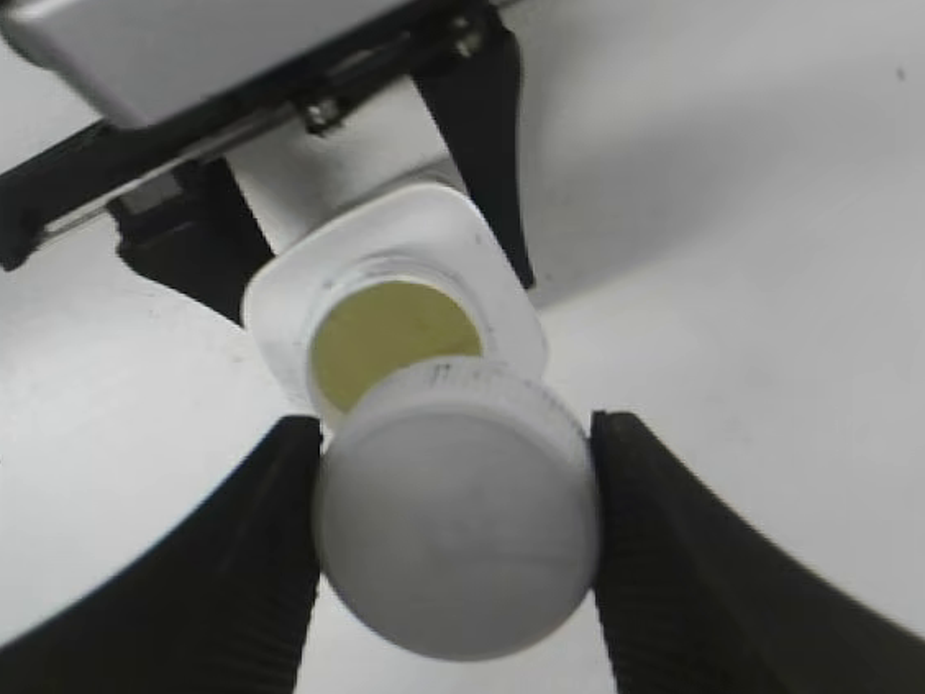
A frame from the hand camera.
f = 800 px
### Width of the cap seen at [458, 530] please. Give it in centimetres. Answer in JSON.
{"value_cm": 3.7}

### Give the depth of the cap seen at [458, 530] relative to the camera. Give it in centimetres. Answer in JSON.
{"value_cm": 10.2}

